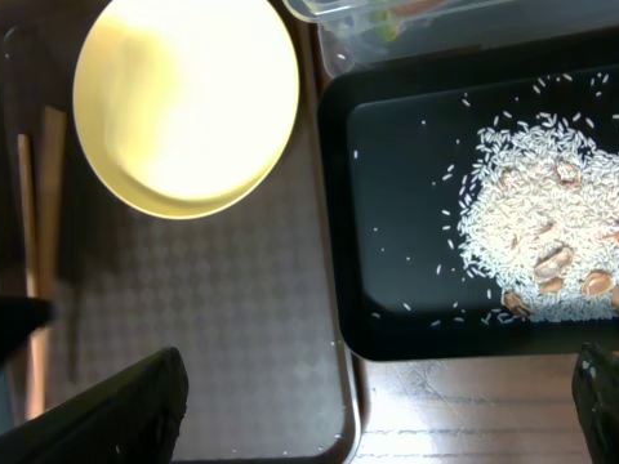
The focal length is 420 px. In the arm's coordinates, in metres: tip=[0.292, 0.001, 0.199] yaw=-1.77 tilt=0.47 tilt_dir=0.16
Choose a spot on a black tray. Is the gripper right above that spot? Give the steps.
Black tray: pixel (373, 97)
Going straight down, the gripper lands at: (423, 281)
Gap right in the image ≈ -0.035 m
Gap up in the image ≈ 0.131 m
Image right, in the arm's axes = (cos(yaw), sin(yaw)) = (cos(-1.77), sin(-1.77)) = (-0.198, -0.980)
Image up, in the arm's axes = (-sin(yaw), cos(yaw)) = (0.980, -0.198)
Move = gap right * image right + gap up * image up = -0.035 * (-0.198, -0.980) + 0.131 * (0.980, -0.198) = (0.135, 0.008) m
Goal = tip + move = (0.292, 0.001) + (0.135, 0.008) = (0.427, 0.009) m
Distance to move = sqrt(0.135^2 + 0.008^2) = 0.135 m
Lined up (within 0.02 m)? 0.135 >= 0.02, so no
